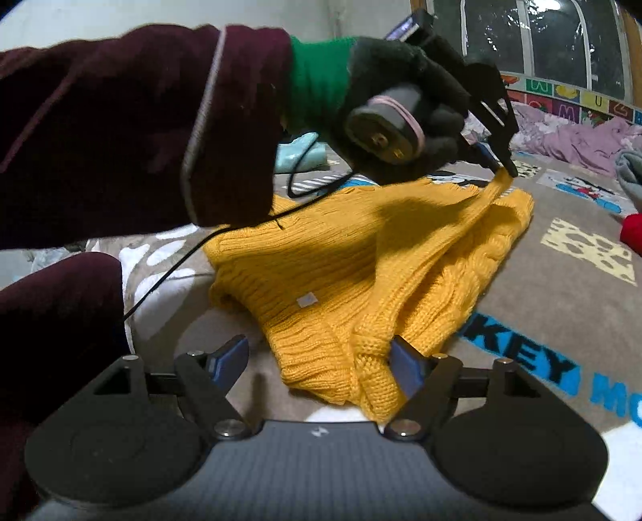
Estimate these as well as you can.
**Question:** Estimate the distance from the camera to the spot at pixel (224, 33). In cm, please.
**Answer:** 11.1

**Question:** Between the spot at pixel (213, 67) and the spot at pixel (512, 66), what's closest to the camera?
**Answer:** spot at pixel (213, 67)

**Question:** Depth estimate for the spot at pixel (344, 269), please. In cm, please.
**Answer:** 23.1

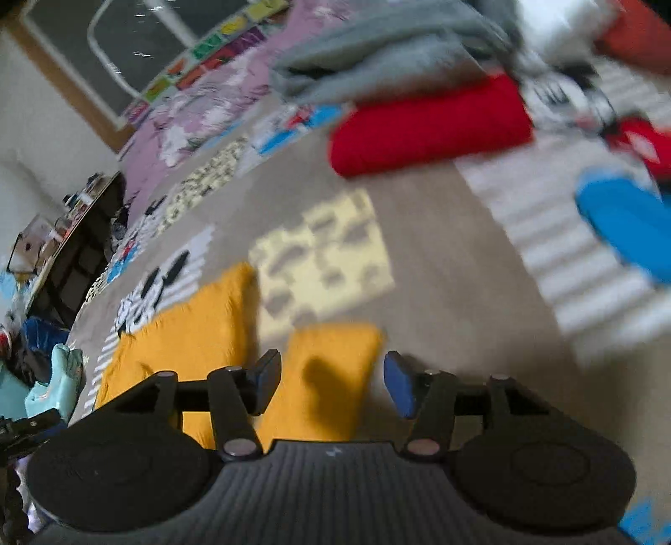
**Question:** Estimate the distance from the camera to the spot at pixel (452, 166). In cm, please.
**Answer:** 24.2

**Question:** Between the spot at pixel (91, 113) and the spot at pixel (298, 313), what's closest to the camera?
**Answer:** spot at pixel (298, 313)

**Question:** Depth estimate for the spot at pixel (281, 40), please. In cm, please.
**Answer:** 103.4

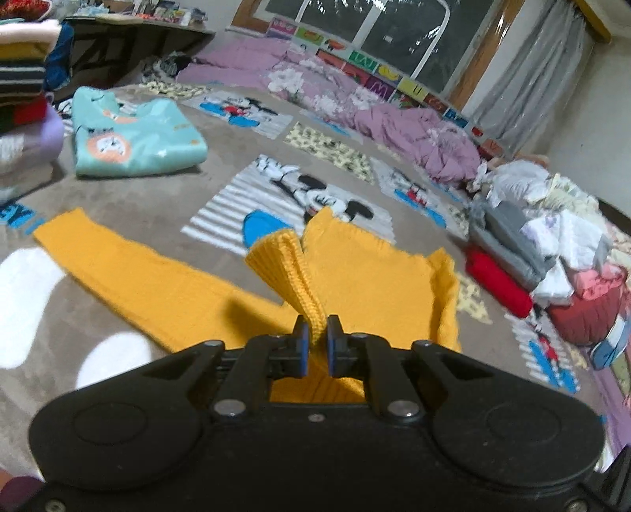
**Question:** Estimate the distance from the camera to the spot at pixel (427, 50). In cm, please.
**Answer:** 139.1

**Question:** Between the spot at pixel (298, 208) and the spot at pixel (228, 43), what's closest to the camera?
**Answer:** spot at pixel (298, 208)

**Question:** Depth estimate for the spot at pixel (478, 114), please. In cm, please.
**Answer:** 157.4

